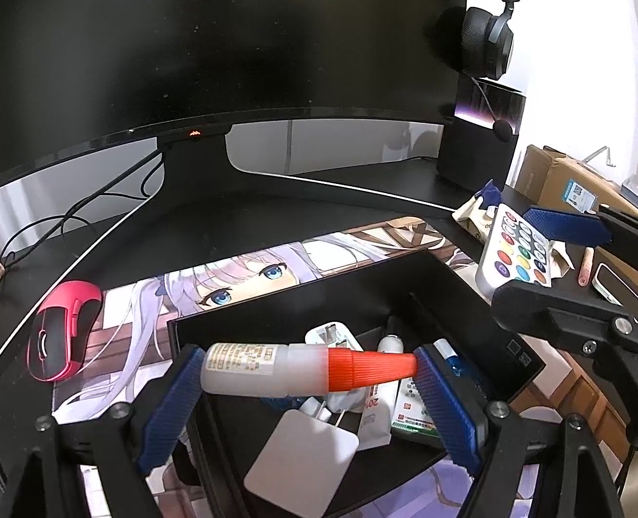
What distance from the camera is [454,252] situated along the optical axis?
1.061 feet

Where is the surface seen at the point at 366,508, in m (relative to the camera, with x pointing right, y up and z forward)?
(0.029, -0.142, 0.126)

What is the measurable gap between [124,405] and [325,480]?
10.6 cm

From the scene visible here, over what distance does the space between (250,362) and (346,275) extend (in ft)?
0.296

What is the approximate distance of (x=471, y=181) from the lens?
0.445 m

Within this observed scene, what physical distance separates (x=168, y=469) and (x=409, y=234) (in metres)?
0.332

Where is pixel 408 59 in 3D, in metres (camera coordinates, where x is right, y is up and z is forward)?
(0.095, 0.209, 0.255)

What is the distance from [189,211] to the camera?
0.368 metres

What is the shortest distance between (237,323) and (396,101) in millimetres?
268

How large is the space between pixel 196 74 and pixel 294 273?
0.647 feet

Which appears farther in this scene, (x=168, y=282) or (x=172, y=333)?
(x=168, y=282)

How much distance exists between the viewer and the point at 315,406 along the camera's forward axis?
6.50 inches

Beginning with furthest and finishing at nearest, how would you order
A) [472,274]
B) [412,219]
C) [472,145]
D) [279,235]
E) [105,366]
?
[472,145] → [412,219] → [279,235] → [472,274] → [105,366]

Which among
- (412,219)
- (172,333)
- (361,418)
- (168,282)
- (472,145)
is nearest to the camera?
(172,333)

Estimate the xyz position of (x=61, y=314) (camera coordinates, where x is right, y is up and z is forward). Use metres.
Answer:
(-0.207, -0.043, 0.173)

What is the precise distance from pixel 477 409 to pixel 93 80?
11.29 inches

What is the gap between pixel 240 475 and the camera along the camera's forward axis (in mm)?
138

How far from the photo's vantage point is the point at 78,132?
162 millimetres

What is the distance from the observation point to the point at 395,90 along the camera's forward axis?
27.2 cm

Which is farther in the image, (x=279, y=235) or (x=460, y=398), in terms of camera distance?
(x=279, y=235)

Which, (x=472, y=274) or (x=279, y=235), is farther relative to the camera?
(x=279, y=235)

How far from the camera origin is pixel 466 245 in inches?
13.34

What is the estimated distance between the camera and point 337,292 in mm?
184
